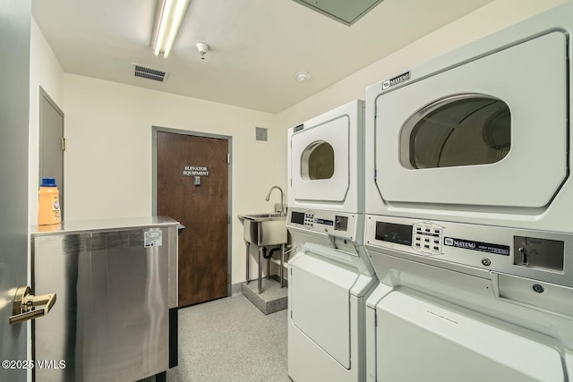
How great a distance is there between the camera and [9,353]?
1.98 ft

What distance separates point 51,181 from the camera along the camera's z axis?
1610mm

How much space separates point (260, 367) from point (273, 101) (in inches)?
112

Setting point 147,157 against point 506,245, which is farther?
point 147,157

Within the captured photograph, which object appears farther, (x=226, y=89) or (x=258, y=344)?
(x=226, y=89)

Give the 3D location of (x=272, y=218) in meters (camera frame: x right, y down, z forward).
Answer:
(-0.17, 0.35, 3.09)

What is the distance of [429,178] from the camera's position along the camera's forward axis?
3.17 ft

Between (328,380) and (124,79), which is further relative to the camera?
(124,79)

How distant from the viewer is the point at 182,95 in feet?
9.83

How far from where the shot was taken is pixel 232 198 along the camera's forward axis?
3.35 meters

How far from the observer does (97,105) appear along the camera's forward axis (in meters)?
2.55

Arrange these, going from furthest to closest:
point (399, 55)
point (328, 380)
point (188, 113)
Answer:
1. point (188, 113)
2. point (399, 55)
3. point (328, 380)

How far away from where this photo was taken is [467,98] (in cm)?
94

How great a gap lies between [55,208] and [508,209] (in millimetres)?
2365

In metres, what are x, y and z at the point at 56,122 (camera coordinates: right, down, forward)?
(-2.00, -0.60, 2.15)

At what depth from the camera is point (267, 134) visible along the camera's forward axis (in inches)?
143

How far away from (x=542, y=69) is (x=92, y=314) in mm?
2312

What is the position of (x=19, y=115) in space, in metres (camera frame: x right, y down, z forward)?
(-0.73, -0.21, 0.68)

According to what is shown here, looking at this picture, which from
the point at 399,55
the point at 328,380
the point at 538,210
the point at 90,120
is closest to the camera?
the point at 538,210

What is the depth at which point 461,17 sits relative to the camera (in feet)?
5.42

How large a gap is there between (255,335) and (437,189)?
2234mm

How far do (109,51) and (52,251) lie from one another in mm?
1650

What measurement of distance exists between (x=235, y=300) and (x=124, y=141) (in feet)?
7.59
